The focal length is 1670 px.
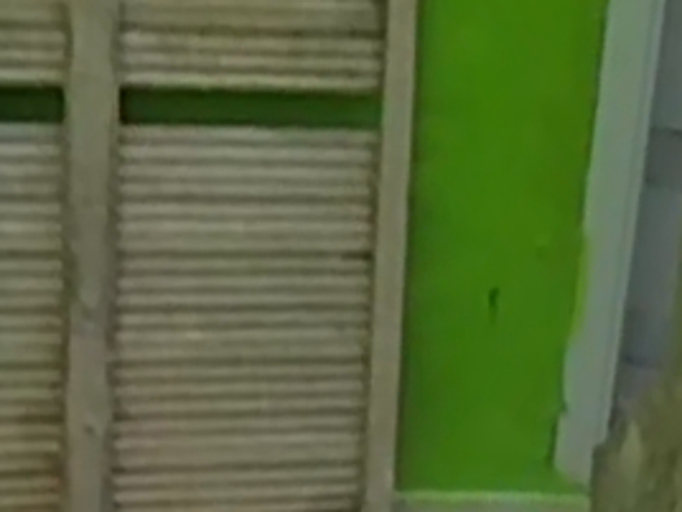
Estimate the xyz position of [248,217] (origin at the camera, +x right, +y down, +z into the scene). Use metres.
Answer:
(-0.073, -0.031, 1.343)

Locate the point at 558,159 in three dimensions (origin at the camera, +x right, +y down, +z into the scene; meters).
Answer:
(0.195, -0.087, 1.485)

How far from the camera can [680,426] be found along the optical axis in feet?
2.288

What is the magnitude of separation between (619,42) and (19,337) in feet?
1.840

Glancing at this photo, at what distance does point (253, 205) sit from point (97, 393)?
0.194 metres

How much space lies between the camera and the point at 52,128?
130.9 centimetres

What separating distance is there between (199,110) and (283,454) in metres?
0.296

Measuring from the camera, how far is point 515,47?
4.662ft

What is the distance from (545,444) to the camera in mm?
1511

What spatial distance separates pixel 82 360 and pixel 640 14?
0.551m

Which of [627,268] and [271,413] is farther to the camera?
[627,268]

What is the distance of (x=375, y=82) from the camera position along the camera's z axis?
52.47 inches

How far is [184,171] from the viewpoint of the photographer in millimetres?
1330

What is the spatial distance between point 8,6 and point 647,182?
0.580m

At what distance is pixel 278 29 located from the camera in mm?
1327

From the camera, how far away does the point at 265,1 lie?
4.326ft

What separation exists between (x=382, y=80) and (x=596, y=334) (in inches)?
14.08

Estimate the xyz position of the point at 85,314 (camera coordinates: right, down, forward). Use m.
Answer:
(-0.198, 0.045, 1.335)

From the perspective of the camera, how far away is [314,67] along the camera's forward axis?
1.336 metres

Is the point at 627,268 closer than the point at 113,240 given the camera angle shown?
No
